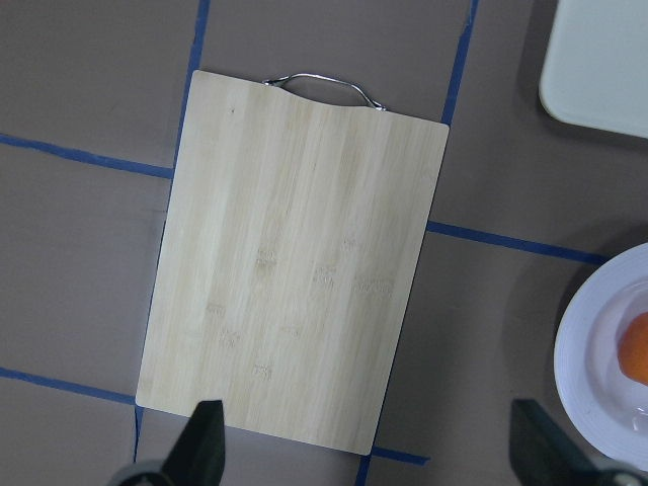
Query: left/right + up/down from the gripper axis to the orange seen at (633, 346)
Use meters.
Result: 0.272 m to the right; 0.069 m down
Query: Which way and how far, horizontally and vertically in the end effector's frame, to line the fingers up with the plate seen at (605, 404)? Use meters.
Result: 0.253 m to the right; 0.127 m down
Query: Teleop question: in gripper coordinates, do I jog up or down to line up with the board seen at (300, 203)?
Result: up
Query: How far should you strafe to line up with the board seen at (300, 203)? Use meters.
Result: 0.040 m to the left
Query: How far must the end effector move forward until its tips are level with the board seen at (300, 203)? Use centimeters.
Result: 29.2 cm
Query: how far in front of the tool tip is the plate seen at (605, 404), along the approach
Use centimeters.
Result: 27.7 cm
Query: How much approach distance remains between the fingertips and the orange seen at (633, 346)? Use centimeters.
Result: 27.3 cm
